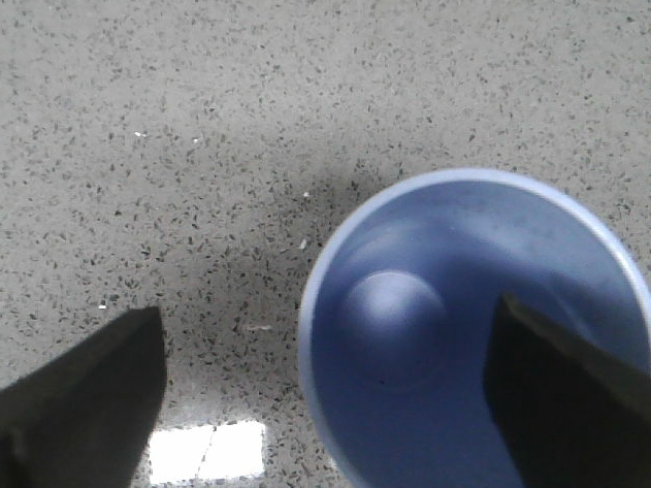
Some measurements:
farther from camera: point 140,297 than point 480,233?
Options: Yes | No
Yes
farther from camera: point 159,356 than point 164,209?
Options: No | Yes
No
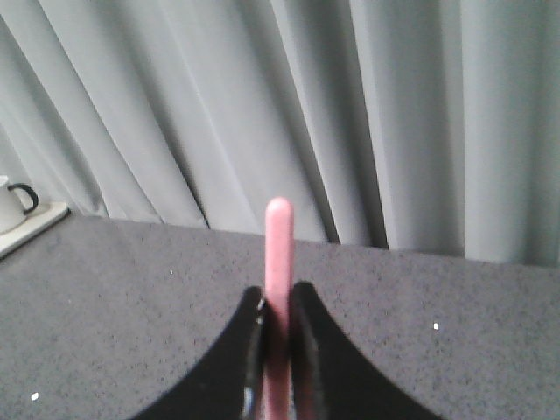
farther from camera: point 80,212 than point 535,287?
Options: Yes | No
Yes
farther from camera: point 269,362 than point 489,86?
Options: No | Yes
No
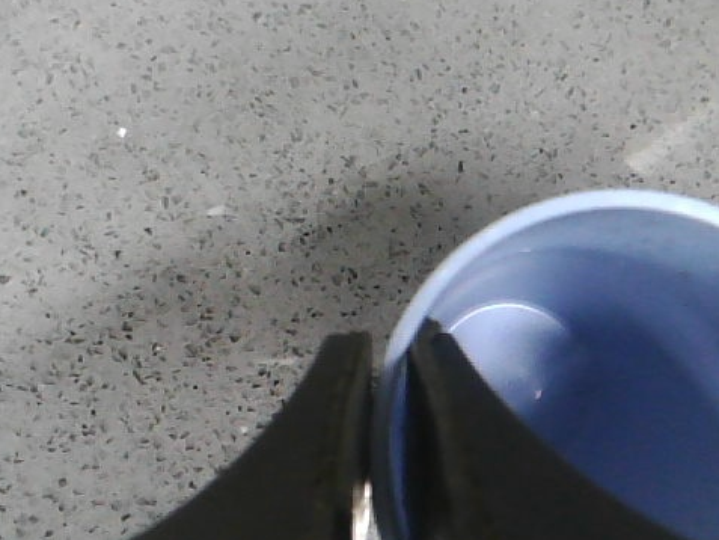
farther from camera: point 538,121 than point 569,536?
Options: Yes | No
Yes
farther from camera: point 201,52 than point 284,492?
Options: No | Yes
Yes
